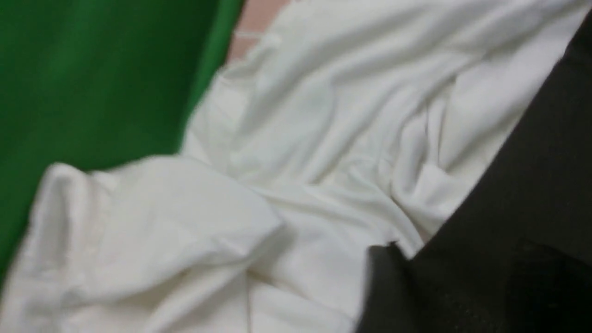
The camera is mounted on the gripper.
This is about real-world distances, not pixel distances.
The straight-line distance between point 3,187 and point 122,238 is 51 mm.
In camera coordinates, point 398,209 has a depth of 151 mm.
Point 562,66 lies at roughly 150 mm from the camera.
